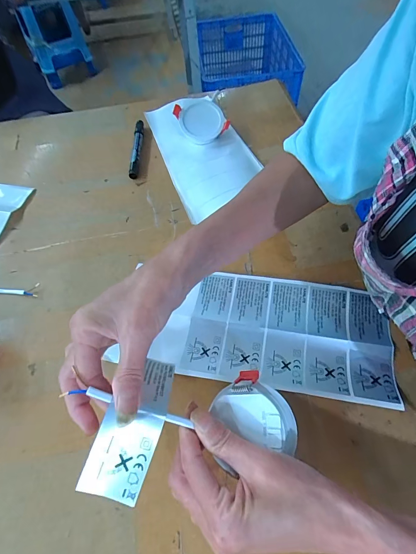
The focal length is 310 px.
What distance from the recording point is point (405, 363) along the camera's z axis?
303mm

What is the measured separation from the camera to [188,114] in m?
0.499

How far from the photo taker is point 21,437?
0.976 ft

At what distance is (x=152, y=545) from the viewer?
0.248 m

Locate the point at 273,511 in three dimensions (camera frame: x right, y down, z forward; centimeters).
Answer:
(3.9, 13.9, 18.2)

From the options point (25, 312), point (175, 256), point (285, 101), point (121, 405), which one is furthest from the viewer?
point (285, 101)

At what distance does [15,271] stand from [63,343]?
135 millimetres

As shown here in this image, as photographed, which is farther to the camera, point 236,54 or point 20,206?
point 236,54

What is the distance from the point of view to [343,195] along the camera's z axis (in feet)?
1.017

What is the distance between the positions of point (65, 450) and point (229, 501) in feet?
0.592

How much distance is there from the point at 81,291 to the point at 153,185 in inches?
7.99

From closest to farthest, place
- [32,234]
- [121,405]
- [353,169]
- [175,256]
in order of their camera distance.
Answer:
1. [121,405]
2. [175,256]
3. [353,169]
4. [32,234]

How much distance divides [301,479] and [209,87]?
161.8 cm

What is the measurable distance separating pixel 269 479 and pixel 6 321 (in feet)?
1.100

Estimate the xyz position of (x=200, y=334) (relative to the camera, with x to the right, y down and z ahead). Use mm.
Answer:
(-8, 64, 339)

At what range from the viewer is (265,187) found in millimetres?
310

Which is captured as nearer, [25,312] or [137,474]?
[137,474]

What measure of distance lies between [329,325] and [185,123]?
15.16 inches

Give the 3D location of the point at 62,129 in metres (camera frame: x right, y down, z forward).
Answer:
(-0.262, -0.267, 0.554)

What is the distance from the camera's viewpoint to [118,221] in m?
0.441

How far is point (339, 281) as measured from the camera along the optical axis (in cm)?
36.4

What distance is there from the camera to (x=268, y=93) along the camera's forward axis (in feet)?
1.939

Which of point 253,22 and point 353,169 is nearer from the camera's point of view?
point 353,169
